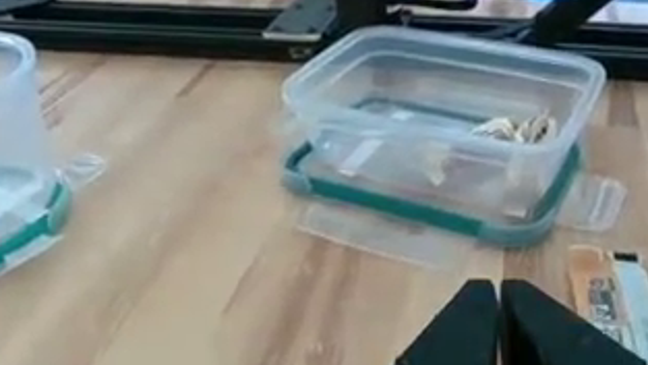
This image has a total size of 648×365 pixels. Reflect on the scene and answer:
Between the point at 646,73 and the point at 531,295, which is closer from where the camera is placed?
the point at 531,295

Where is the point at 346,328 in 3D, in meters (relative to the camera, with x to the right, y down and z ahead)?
(0.013, 0.074, 0.341)

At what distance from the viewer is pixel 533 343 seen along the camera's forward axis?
0.079 m

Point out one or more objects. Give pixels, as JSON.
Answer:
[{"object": "clear tub", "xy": [442, 131]}]

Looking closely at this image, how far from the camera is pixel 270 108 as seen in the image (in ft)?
1.814

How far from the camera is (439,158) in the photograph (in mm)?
371

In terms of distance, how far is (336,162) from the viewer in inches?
16.47

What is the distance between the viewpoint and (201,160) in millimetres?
494

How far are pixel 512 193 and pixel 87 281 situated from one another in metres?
0.241

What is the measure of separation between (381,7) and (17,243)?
1.013 feet

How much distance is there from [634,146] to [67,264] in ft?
1.219

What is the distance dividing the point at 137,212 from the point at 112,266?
5.4cm

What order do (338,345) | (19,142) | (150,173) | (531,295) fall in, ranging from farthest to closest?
(150,173) → (19,142) → (338,345) → (531,295)

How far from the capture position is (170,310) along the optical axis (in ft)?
1.213

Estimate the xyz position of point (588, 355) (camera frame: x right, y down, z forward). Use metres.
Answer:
(0.030, 0.020, 0.072)

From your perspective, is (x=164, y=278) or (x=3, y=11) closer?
(x=164, y=278)

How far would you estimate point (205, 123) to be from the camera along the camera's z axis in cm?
54.3

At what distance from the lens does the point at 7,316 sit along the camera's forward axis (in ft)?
1.250
